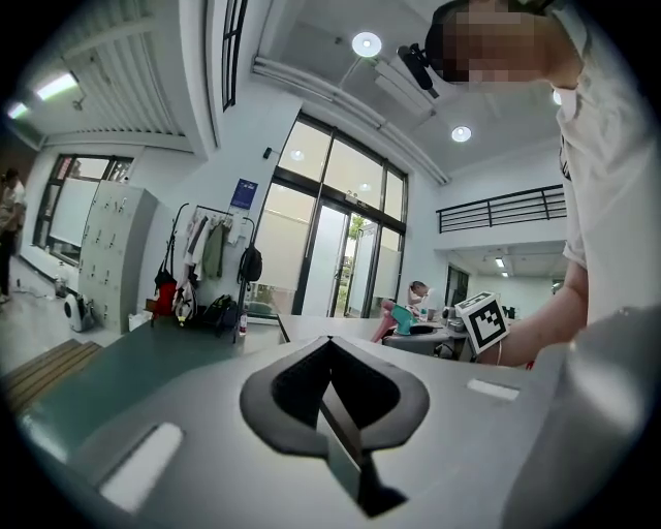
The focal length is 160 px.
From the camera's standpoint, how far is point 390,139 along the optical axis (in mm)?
3359

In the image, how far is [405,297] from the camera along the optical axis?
11.975 ft

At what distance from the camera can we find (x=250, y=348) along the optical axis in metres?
1.561

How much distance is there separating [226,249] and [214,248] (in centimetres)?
43.9

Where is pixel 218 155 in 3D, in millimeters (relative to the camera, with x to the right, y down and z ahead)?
(-1694, -1583, 1806)

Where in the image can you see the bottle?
[403, 317]

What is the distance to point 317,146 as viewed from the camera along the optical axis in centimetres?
290.3

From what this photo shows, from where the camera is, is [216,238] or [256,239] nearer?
[216,238]

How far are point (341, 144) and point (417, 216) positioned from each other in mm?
2725

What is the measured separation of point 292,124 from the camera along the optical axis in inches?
94.53

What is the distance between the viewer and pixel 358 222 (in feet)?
11.801

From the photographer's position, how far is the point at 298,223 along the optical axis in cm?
274.5

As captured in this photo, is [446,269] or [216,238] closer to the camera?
[216,238]

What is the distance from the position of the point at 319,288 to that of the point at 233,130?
3.172 metres

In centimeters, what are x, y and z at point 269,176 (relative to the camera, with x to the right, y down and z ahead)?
(-96.6, -132.0, 220.5)

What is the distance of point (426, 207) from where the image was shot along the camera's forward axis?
4118 mm

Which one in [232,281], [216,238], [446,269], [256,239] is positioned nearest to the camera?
[216,238]

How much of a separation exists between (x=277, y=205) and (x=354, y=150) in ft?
8.061
